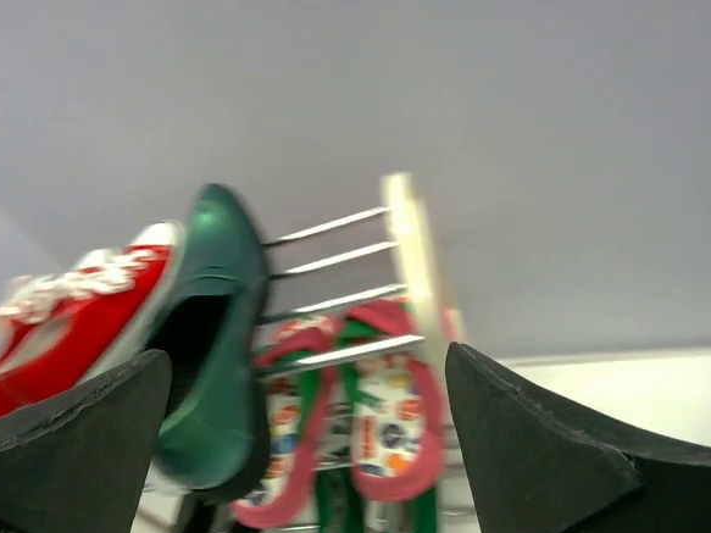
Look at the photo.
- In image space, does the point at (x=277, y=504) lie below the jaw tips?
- Yes
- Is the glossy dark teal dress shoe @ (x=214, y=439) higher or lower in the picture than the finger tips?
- Lower
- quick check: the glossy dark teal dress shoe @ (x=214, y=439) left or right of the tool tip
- Left
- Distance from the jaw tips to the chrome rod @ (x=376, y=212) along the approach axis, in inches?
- 13.3in
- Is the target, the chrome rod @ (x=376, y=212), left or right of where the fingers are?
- Right
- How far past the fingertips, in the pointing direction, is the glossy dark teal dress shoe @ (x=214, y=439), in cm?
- 4.8cm
